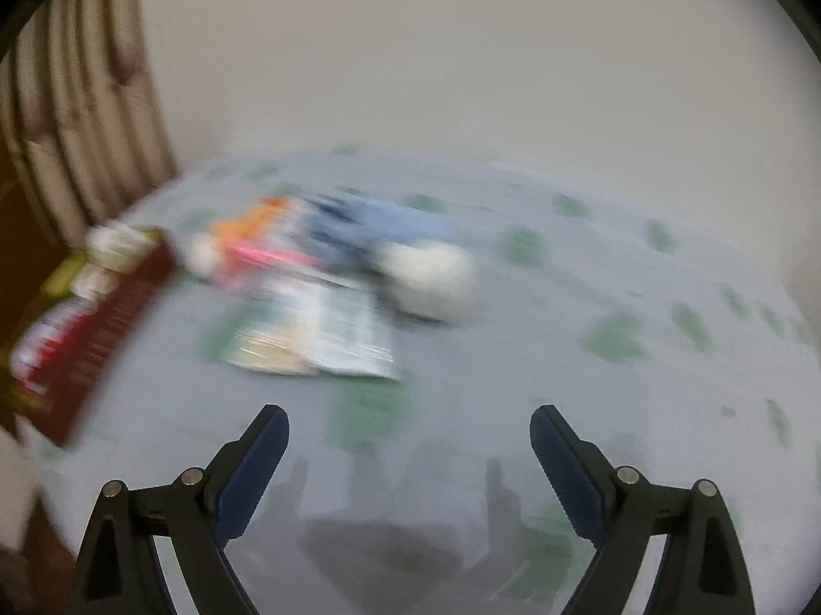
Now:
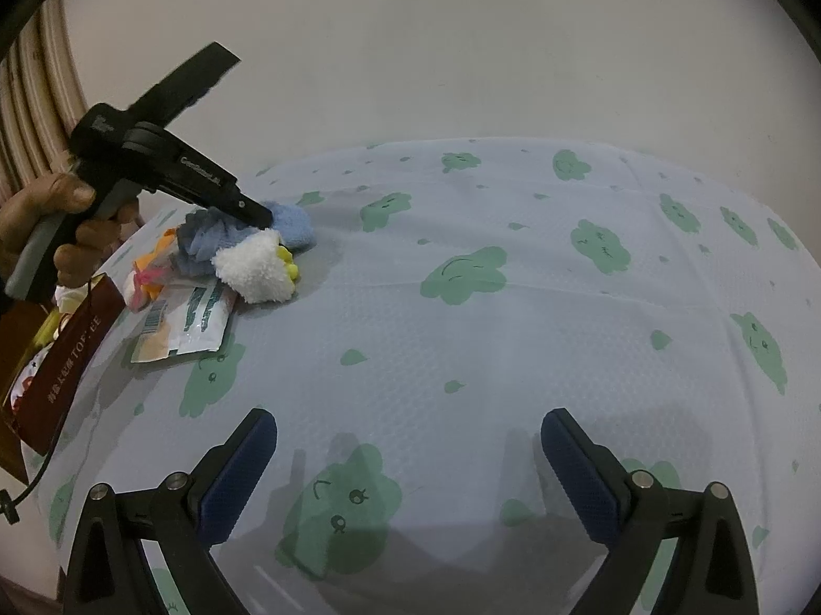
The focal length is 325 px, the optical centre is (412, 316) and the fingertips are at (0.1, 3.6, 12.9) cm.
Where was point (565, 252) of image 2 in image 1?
[667, 325]
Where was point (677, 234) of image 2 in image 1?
[736, 321]
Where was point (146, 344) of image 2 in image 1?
[263, 346]
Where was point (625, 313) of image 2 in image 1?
[715, 390]
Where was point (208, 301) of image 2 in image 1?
[364, 309]
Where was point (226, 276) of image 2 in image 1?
[409, 281]
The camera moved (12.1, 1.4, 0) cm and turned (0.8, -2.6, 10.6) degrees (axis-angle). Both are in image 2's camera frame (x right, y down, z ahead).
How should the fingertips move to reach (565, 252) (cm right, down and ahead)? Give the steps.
Same point in image 1: (667, 325)
Lens distortion: too large to triangulate
Estimated depth ≈ 19.4 cm
Right of the camera ≈ 10.1 cm
Down from the camera ≈ -4.3 cm
Offset = (right, down, depth) - fingertips = (10.1, -4.3, 19.4) - (0.1, 3.6, 12.9) = (10.0, -7.9, 6.5) cm
Is that point where the fingertips would close? no
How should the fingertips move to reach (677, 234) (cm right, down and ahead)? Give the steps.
Same point in image 1: (736, 321)
Lens distortion: too large to triangulate
Estimated depth ≈ 19.0 cm
Right of the camera ≈ 21.3 cm
Down from the camera ≈ -6.6 cm
Offset = (right, down, depth) - fingertips = (21.3, -6.6, 19.0) - (0.1, 3.6, 12.9) = (21.2, -10.2, 6.1) cm
Is that point where the fingertips would close? no
